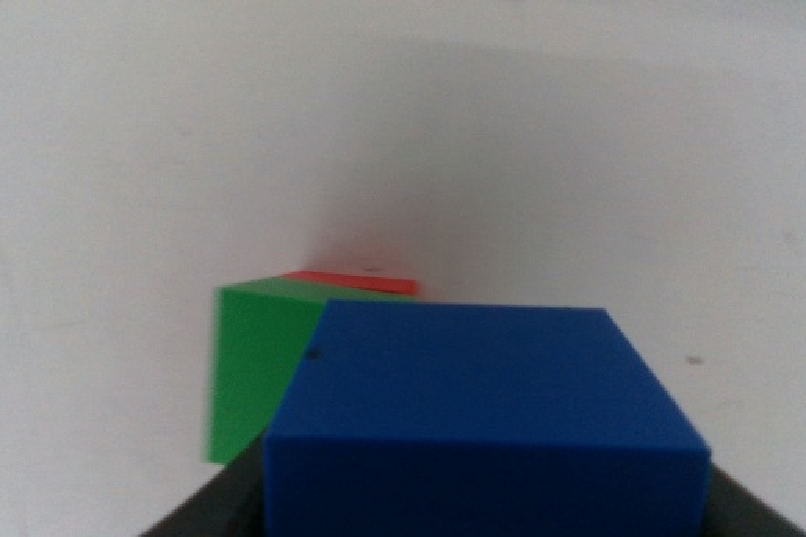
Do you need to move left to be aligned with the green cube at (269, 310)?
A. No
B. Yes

B. Yes

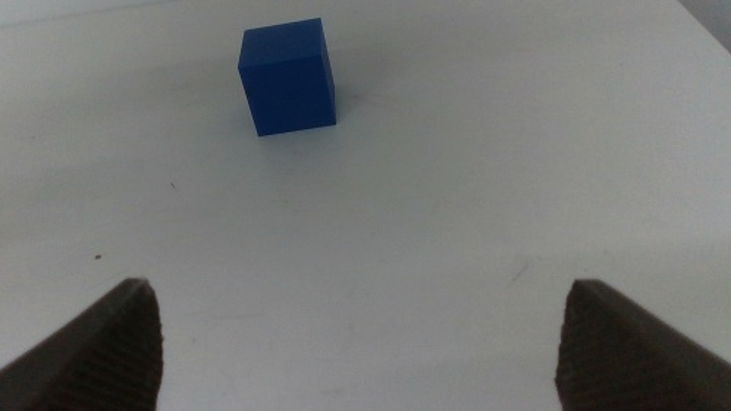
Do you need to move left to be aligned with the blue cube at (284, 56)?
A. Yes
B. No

A. Yes

